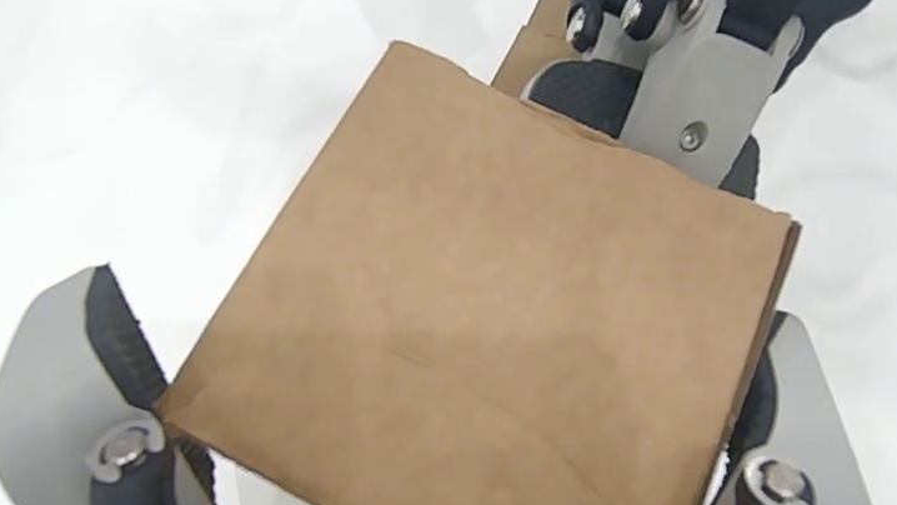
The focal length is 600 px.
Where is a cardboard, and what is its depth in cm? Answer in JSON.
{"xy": [492, 334], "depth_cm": 9.4}
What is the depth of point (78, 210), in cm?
18.6
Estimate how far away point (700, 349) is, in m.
0.097
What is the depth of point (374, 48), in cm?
20.8
